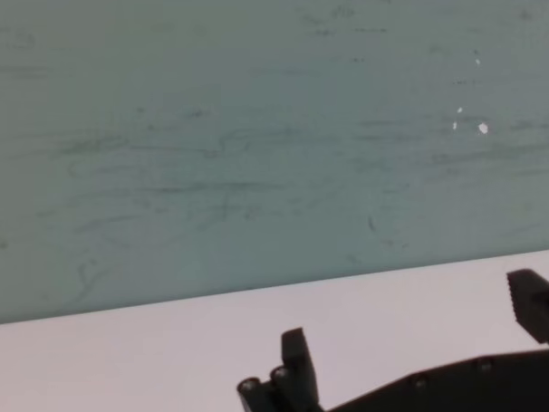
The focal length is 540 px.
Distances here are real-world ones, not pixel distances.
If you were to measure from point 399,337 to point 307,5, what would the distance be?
0.270 metres

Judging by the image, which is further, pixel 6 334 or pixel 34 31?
pixel 6 334

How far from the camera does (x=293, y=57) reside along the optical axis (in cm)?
45.5

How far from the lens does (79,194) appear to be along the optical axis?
464 millimetres

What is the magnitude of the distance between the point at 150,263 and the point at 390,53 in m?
0.276

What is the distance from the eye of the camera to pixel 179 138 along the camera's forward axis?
0.461 meters

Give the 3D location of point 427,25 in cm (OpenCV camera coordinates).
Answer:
(12.8, -15.1, 46.0)

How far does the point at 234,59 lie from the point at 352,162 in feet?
0.443

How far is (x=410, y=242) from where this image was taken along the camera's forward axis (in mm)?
509

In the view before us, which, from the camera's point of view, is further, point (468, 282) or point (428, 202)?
point (428, 202)

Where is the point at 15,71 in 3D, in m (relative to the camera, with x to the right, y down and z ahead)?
(-0.201, -0.105, 0.434)

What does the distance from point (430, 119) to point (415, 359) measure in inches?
8.64

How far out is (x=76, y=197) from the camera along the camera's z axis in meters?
0.465

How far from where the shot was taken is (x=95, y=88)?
0.444 m

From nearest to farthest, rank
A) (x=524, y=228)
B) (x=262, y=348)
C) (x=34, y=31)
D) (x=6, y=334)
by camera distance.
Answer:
(x=262, y=348) → (x=34, y=31) → (x=6, y=334) → (x=524, y=228)

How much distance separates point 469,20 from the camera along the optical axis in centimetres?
46.2

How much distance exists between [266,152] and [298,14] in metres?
0.114

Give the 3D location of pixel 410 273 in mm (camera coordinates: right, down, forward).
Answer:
(126, 63, 498)

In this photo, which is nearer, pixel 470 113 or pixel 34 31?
pixel 34 31

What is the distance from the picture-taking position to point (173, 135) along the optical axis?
1.509 feet

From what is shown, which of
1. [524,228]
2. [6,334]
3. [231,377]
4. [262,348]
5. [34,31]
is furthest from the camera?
[524,228]

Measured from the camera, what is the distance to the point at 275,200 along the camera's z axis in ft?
1.587
